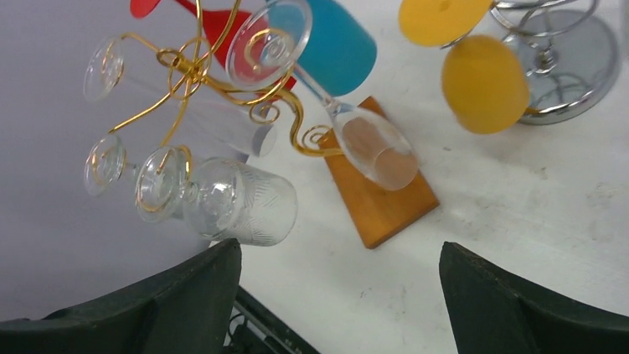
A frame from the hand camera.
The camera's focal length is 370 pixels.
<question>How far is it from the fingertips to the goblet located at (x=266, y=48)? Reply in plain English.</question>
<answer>Roughly 15.5 cm.</answer>
